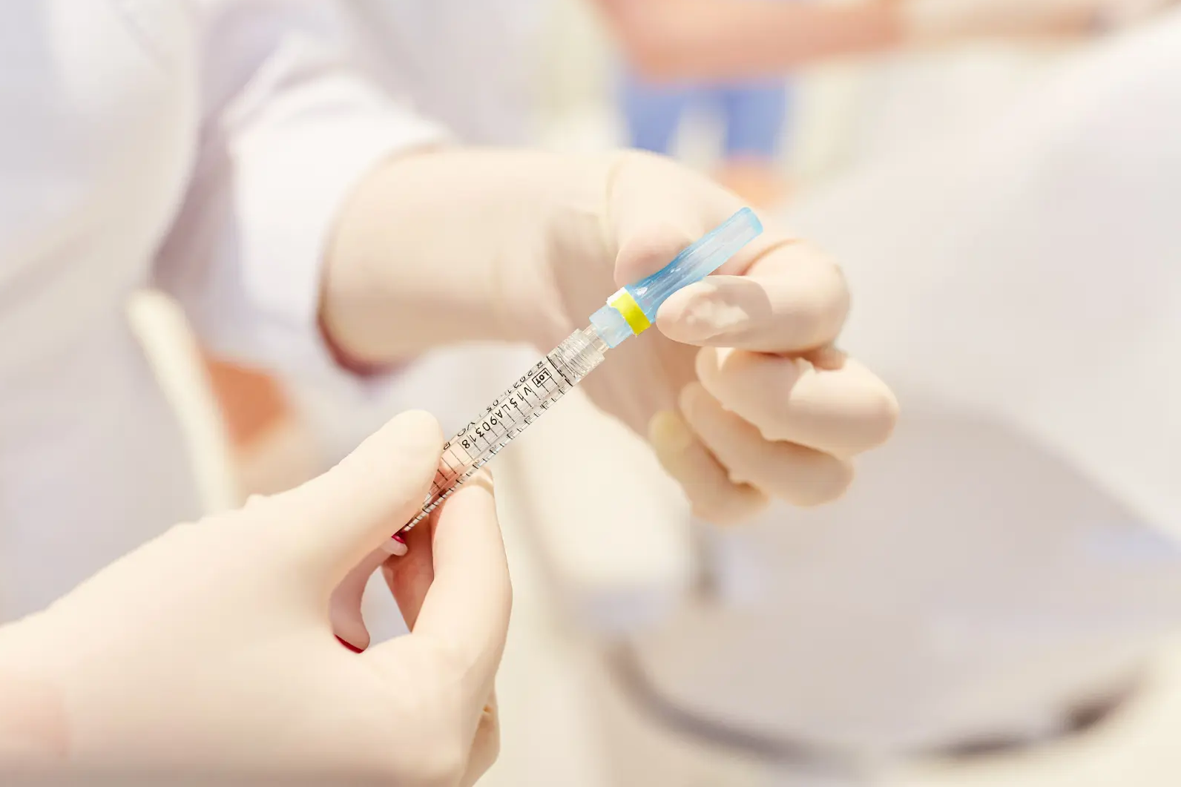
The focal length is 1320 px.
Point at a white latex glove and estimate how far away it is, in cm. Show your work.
Pixel: (572, 265)
Edges: (358, 197), (892, 423)
Apparent span = √((892 − 358)² + (423 − 197)²) = 580 px
True span ≈ 16.2 cm
Distance from the camera = focal length × true span ÷ apparent span = 1320 × 16.2 ÷ 580 = 36.9 cm
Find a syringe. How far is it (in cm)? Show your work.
Pixel: (580, 357)
Edges: (400, 531), (751, 211)
Apparent span = √((751 − 400)² + (531 − 211)²) = 475 px
True span ≈ 12.4 cm
Distance from the camera = focal length × true span ÷ apparent span = 1320 × 12.4 ÷ 475 = 34.5 cm
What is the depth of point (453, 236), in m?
0.416
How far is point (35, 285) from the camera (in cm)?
39.1
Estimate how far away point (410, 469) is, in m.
0.322
